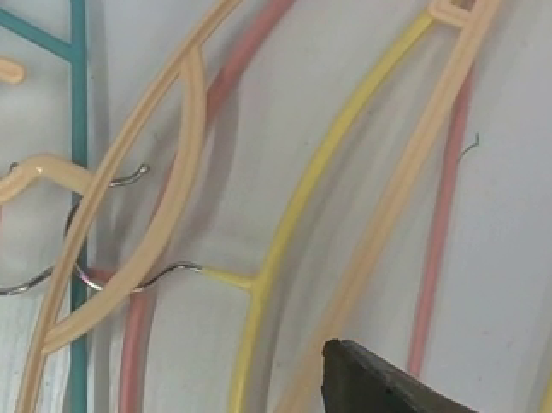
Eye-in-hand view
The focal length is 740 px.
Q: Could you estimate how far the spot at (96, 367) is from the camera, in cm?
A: 30.1 cm, roughly.
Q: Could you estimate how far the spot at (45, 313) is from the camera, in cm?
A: Around 27.5 cm.
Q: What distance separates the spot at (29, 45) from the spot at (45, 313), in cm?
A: ~12.9 cm
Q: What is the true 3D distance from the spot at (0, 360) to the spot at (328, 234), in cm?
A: Looks like 15.0 cm.
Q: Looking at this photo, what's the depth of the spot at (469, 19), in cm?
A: Looks like 30.1 cm.
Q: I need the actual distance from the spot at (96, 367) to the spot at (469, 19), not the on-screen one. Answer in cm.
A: Around 20.1 cm.
